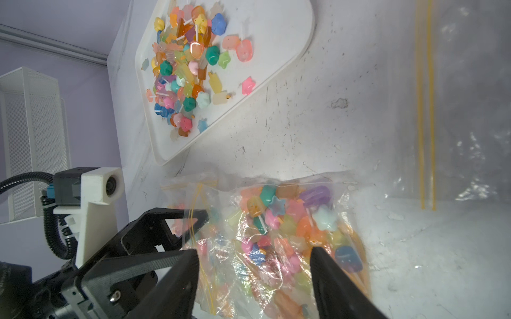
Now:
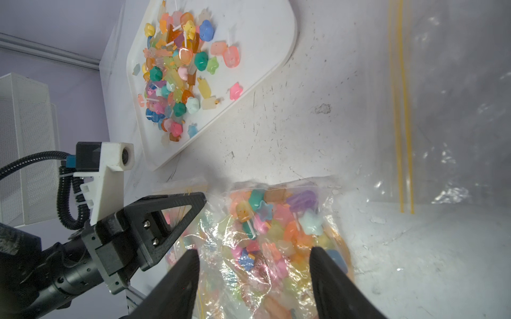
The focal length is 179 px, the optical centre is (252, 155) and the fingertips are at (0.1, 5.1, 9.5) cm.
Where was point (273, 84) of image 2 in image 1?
[287, 78]
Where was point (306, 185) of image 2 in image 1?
[319, 182]
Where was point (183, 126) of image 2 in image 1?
[192, 121]
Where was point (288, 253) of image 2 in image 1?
[301, 248]
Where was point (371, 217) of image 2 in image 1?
[389, 213]
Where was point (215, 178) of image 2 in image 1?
[225, 173]
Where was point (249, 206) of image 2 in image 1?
[260, 201]
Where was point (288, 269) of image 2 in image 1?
[301, 265]
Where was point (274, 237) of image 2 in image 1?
[287, 233]
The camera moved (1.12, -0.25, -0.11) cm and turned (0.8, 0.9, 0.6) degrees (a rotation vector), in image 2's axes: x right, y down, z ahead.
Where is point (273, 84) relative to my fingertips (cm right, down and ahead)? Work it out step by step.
Same point in image 1: (287, 78)
Lens distortion: small
With the camera's turn undone = (287, 78) rotated by (-0.8, -0.9, -0.6) degrees = (283, 81)
Shift in x = 283 − 273 = 10 px
Pixels from centre = 283 − 252 = 31 px
Depth = (focal length × move right − pixels from centre × move ahead) / shift = (179 × 1.12 − 31 × (-0.11)) / 10 = (200.48 − (-3.41)) / 10 = 203.89 / 10 = 20.4 cm
Right of the camera ≈ 2.4 cm
Down from the camera ≈ -7.5 cm
Offset = (right, down, depth) − fingertips = (2.4, -7.5, 20.4) − (0.1, 5.1, 9.5) = (2.3, -12.6, 10.9) cm
If I closed now, would that point be between the fingertips? no
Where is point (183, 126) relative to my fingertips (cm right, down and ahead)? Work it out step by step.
Same point in image 1: (192, 121)
Lens distortion: small
With the camera's turn undone = (192, 121) rotated by (-0.8, -0.9, -0.6) degrees = (189, 124)
Shift in x = 189 − 183 = 6 px, too small to triangulate
Depth by eye ≈ 31.0 cm
Right of the camera ≈ -11.9 cm
Down from the camera ≈ -4.7 cm
Offset = (right, down, depth) − fingertips = (-11.9, -4.7, 31.0) − (0.1, 5.1, 9.5) = (-12.0, -9.8, 21.5) cm
If I closed now, would that point be between the fingertips? no
